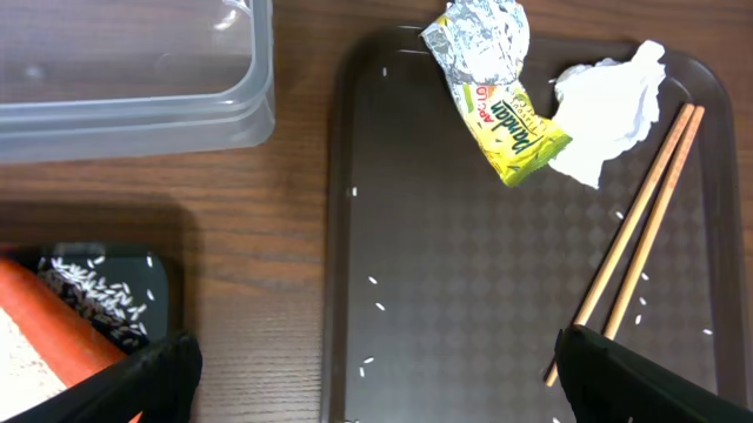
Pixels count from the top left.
If you cropped rows off the bottom of the photo one at a time, which of the white tissue or the carrot would disappear first?
Answer:
the carrot
Which half of the picture (left or right) would you mask so that the carrot stays visible?
Answer:
right
If the box drawn around the white tissue is expanded until it covers the carrot too, which vertical edge of the box stays where it was, the right or left one?
Answer:
right
Ranking the objects by how close they appear to the image's bottom edge, closest first, does the white tissue rank above the carrot?
Answer:
no
To tow the white tissue toward the nearer side edge of the picture, do you pull it left?
Answer:
no
